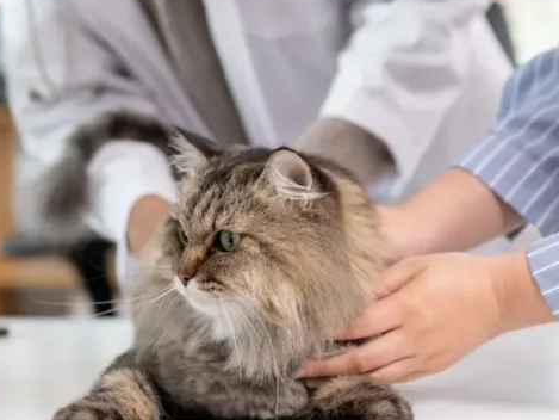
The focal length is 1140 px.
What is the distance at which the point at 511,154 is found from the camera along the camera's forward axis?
4.34ft

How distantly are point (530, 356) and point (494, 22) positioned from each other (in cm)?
112

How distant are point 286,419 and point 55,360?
371 mm

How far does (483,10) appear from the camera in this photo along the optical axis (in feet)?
5.77

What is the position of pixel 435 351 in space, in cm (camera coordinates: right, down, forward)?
(14, 13, 106)

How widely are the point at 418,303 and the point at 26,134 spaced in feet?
3.37

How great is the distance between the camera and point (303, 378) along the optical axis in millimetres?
1037

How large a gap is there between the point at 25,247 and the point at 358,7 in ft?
7.37

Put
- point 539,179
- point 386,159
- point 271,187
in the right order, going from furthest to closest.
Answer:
point 386,159
point 539,179
point 271,187

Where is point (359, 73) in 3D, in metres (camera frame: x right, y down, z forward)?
(0.11, -0.19, 1.57)

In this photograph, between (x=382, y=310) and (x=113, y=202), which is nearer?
(x=382, y=310)

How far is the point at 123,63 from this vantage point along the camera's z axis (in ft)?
5.98

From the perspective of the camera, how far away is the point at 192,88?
5.91 feet

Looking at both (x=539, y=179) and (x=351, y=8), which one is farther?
(x=351, y=8)

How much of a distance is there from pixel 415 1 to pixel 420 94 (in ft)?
0.45

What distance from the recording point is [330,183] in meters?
1.08

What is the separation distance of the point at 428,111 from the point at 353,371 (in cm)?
66

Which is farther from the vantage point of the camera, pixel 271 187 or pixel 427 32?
pixel 427 32

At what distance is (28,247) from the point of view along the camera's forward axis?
12.2 feet

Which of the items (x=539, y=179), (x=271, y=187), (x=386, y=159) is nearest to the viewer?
(x=271, y=187)

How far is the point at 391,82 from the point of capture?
5.19ft

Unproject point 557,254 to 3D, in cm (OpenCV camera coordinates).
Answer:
(25, 4, 105)

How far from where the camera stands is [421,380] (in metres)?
1.20
